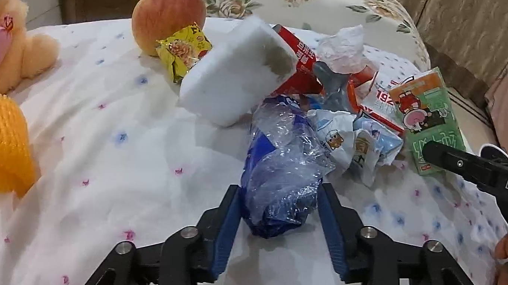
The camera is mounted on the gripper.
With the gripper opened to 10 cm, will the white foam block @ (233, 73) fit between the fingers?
yes
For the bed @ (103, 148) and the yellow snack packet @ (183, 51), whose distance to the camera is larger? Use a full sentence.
Of the bed @ (103, 148) and the yellow snack packet @ (183, 51), the more distant from the viewpoint is the yellow snack packet.
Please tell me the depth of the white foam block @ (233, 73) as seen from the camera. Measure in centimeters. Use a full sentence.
The white foam block @ (233, 73) lies at roughly 13.7 cm from the camera.
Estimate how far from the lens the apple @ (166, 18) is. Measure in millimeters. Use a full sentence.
The z-distance from the camera to the apple @ (166, 18) is 197 mm.
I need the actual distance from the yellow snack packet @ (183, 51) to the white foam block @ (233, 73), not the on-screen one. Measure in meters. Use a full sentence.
The direct distance between the yellow snack packet @ (183, 51) and the white foam block @ (233, 73) works out to 0.082 m.
